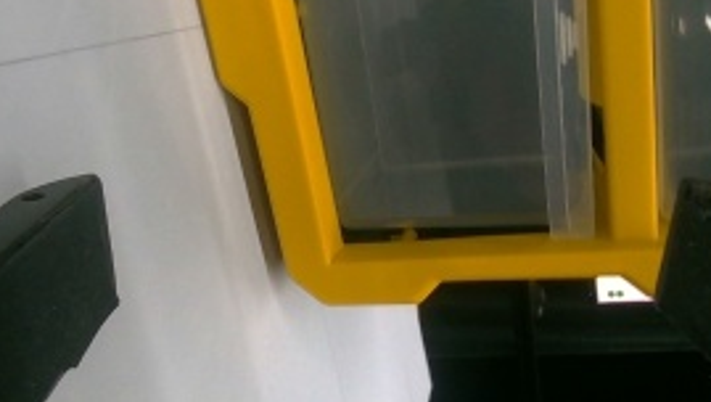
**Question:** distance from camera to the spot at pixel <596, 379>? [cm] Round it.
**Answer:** 114cm.

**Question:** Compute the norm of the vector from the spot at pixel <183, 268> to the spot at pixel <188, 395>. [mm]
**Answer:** 33mm.

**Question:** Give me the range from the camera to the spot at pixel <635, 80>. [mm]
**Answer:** 148mm.

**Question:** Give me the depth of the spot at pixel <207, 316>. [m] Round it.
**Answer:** 0.16m.

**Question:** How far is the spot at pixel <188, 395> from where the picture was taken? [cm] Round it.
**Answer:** 15cm.

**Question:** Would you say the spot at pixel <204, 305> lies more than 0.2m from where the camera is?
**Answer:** Nope.

